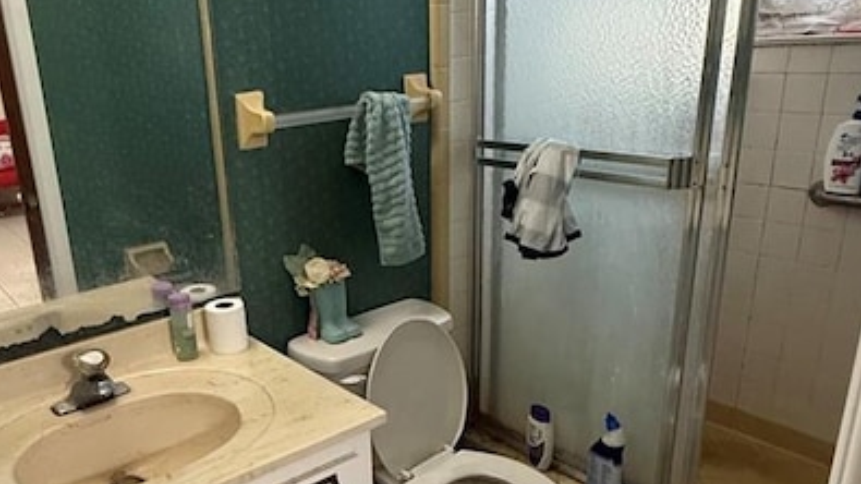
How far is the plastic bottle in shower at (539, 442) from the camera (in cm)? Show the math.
Edge pixels: (539, 404), (539, 471)
Actual span ≈ 18.5 cm
Span in the image = 471 − 404 = 67 px
Focal length ≈ 740 px
Depth = focal length × actual span / span in the image = 740 × 18.5 / 67 = 204.3 cm
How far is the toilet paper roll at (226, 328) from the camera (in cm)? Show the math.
Edge pixels: (226, 295), (226, 355)
Actual span ≈ 12.2 cm
Span in the image = 355 − 295 = 60 px
Depth = focal length × actual span / span in the image = 740 × 12.2 / 60 = 150.5 cm
